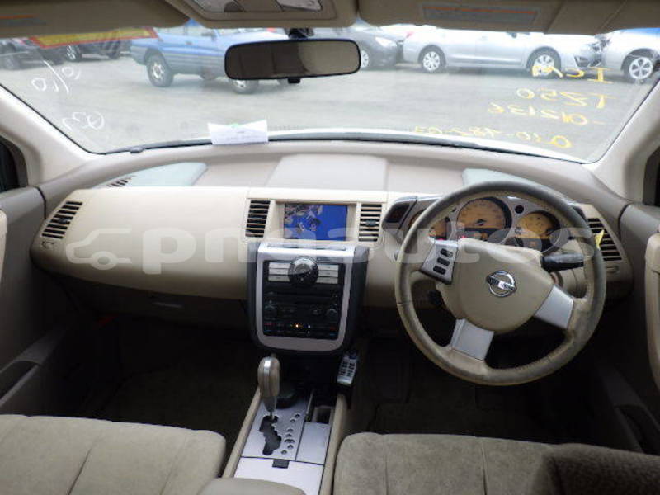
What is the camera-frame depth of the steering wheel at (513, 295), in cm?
101.3
